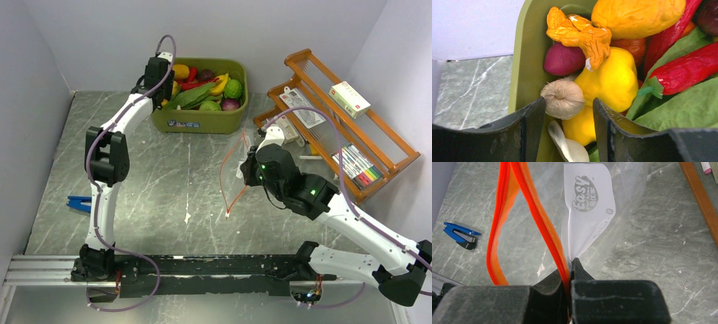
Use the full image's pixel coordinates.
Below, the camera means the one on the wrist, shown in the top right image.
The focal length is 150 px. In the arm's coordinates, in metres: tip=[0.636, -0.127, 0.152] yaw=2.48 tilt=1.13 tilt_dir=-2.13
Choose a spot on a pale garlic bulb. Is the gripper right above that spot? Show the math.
Pale garlic bulb: pixel (562, 98)
Going straight down, the gripper lands at: (568, 98)
Error right in the picture ≈ -0.006 m
Error up in the picture ≈ 0.000 m
Picture right, in the arm's axes = (cos(yaw), sin(yaw)) = (cos(2.48), sin(2.48)) = (-0.789, 0.614)
Picture up, in the arm's axes = (-sin(yaw), cos(yaw)) = (-0.614, -0.789)
Move = error right * picture right + error up * picture up = -0.006 * (-0.789, 0.614) + 0.000 * (-0.614, -0.789) = (0.005, -0.004) m
Goal = tip + move = (0.636, -0.127) + (0.005, -0.004) = (0.641, -0.131) m
Length of the move = sqrt(0.005^2 + (-0.004)^2) = 0.006 m
Lined up (within 0.02 m)? 0.006 < 0.02, so yes
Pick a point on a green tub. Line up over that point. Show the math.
Green tub: pixel (528, 67)
Going straight down, the gripper lands at: (568, 98)
Error right in the picture ≈ -0.034 m
Error up in the picture ≈ 0.028 m
Picture right, in the arm's axes = (cos(yaw), sin(yaw)) = (cos(2.48), sin(2.48)) = (-0.789, 0.614)
Picture up, in the arm's axes = (-sin(yaw), cos(yaw)) = (-0.614, -0.789)
Move = error right * picture right + error up * picture up = -0.034 * (-0.789, 0.614) + 0.028 * (-0.614, -0.789) = (0.010, -0.043) m
Goal = tip + move = (0.636, -0.127) + (0.010, -0.043) = (0.646, -0.170) m
Length of the move = sqrt(0.010^2 + (-0.043)^2) = 0.044 m
Already lined up (within 0.02 m)? 0.044 >= 0.02, so no
